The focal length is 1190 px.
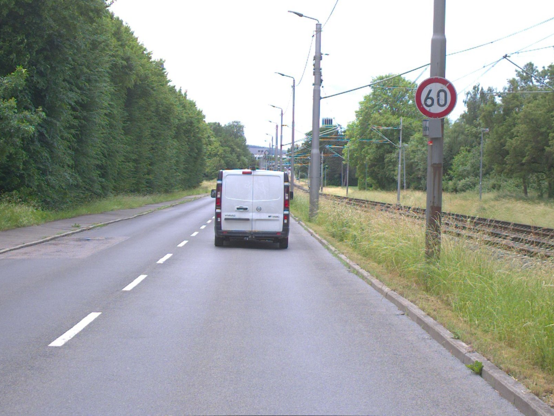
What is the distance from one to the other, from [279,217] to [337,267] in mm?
5503

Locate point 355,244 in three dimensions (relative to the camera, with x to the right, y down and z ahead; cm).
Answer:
(201, 93, 3022)

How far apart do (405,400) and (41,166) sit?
124ft

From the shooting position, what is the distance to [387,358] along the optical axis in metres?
10.9

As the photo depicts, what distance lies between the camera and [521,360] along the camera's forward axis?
33.2ft

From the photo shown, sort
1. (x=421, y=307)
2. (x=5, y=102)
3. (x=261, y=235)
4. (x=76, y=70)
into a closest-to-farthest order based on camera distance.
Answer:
1. (x=421, y=307)
2. (x=261, y=235)
3. (x=5, y=102)
4. (x=76, y=70)

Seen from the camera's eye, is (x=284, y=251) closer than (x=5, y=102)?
Yes

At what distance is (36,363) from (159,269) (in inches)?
449

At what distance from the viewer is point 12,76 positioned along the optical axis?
4365 centimetres

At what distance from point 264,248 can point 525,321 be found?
18.0 meters

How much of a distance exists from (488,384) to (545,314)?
1.37 metres

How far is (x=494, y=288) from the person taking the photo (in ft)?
42.8

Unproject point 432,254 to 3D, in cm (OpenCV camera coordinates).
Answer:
(211, 62, 1615)

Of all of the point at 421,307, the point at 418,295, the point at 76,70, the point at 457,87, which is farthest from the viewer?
the point at 76,70

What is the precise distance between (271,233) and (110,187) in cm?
4115

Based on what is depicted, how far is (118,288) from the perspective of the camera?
57.3 feet

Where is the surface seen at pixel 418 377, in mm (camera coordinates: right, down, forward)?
(1180, 1396, 9874)

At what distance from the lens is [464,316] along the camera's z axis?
539 inches

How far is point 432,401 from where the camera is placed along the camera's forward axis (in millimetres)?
8618

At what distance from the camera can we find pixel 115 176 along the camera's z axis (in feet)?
236

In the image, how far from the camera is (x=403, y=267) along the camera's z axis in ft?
66.7

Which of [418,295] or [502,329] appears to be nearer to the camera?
[502,329]

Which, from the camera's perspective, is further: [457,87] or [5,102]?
[5,102]
